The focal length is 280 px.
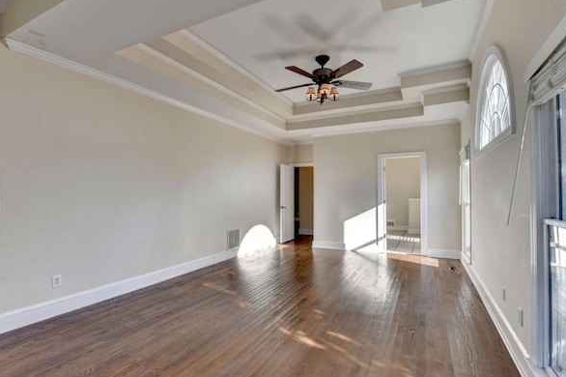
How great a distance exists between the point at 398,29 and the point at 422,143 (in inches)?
117

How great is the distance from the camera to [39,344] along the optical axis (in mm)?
2397

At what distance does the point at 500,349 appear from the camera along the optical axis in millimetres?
2143

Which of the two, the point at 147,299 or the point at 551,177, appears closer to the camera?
the point at 551,177

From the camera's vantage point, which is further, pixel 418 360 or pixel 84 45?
pixel 84 45

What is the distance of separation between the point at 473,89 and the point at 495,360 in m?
3.24

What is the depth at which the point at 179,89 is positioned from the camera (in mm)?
3877

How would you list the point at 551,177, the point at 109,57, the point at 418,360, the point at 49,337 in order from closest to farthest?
the point at 551,177 < the point at 418,360 < the point at 49,337 < the point at 109,57

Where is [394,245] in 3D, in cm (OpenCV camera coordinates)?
(271, 138, 659)

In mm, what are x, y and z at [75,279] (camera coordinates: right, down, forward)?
(-2280, 1011, 3113)

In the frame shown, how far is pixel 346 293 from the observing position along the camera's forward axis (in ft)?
11.5

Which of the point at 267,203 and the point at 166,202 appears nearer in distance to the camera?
the point at 166,202

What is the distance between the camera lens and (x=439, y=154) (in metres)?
5.33

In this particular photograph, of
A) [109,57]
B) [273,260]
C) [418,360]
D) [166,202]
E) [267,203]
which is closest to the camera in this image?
[418,360]

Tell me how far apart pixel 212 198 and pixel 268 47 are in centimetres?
270

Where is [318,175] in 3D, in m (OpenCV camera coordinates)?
(0.84, -0.30, 6.54)

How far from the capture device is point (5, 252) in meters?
2.63

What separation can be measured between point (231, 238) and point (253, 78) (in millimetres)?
2944

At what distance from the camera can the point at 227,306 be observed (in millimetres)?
3138

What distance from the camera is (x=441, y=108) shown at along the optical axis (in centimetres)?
455

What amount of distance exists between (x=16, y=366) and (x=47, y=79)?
8.58 feet

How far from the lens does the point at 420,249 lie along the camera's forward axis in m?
5.86

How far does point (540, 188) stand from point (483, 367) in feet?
4.39
